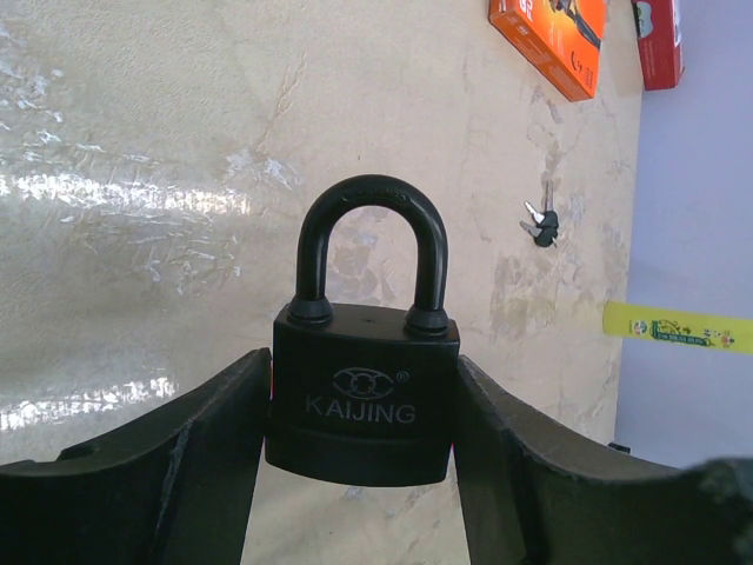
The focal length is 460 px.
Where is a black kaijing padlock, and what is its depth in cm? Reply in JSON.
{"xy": [365, 377], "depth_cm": 12.3}
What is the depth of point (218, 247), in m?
0.224
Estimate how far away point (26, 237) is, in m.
0.169
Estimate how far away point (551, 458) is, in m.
0.069
